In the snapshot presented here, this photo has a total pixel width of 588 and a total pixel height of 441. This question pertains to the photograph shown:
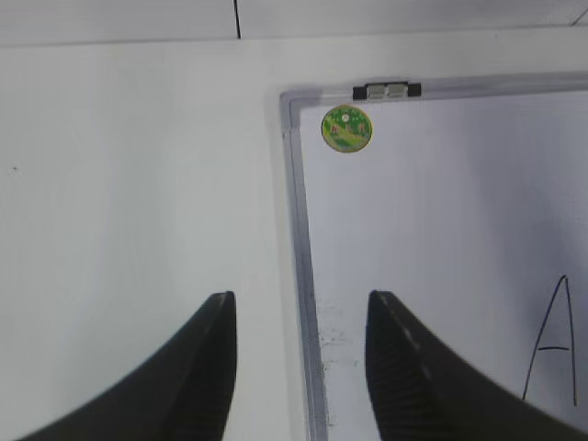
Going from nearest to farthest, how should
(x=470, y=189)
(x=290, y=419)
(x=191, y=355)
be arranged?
1. (x=191, y=355)
2. (x=290, y=419)
3. (x=470, y=189)

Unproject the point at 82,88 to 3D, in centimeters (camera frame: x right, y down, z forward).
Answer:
(-22.4, -12.3, 48.2)

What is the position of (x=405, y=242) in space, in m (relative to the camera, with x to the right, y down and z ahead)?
(0.111, 0.037, 0.450)

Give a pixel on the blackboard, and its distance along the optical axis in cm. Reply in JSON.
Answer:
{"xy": [432, 221], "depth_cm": 45.6}

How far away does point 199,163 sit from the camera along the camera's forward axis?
467 millimetres

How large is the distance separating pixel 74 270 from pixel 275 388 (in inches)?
8.63

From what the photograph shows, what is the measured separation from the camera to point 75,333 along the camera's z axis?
1.375 feet

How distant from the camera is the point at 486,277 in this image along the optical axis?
17.49 inches

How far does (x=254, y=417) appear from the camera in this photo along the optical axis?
1.334 ft

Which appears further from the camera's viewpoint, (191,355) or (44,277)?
(44,277)

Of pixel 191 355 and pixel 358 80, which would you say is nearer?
pixel 191 355

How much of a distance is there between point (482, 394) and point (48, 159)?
48.4 cm

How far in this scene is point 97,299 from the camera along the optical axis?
0.43 metres

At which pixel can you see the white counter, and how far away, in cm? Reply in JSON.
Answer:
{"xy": [139, 184], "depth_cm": 45.9}

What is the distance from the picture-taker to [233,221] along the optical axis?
453 millimetres

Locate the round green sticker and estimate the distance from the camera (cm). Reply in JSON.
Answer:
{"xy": [346, 127], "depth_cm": 47.7}

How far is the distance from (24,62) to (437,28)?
45.4 cm

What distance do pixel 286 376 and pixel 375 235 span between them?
0.16 m

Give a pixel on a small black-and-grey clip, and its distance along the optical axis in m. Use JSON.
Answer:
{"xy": [386, 90], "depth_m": 0.487}

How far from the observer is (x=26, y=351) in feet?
1.36

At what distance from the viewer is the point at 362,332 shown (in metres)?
0.43
